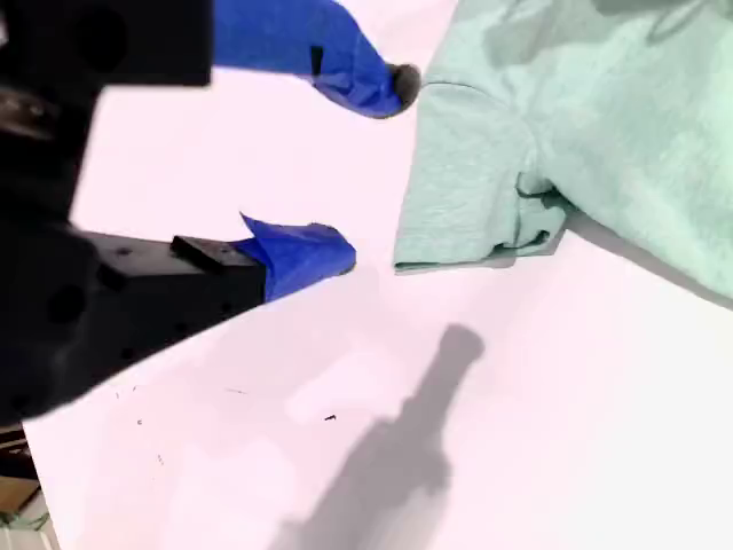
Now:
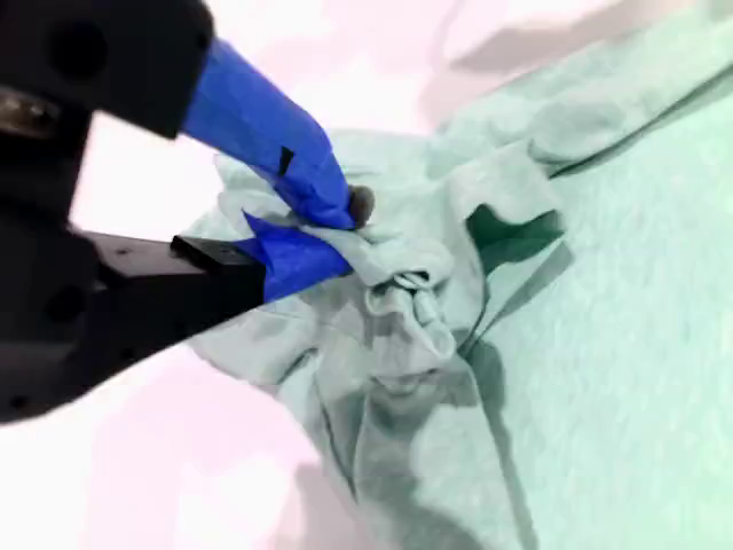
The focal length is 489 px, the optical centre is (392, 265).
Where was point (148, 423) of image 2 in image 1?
[293, 215]
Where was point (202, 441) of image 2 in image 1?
[346, 225]
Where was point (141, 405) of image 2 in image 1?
[289, 202]
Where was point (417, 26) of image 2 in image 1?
out of view
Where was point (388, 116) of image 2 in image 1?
out of view
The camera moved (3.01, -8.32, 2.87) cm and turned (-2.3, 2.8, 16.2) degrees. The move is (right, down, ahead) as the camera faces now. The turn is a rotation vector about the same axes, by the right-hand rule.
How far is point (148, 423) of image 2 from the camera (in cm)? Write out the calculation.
Match in image 1: (293, 215)
Lens distortion: too large to triangulate
Estimated depth ≈ 18.7 cm
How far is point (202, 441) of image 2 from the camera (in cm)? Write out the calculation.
Match in image 1: (346, 225)
Lens distortion: too large to triangulate
Estimated depth ≈ 16.7 cm
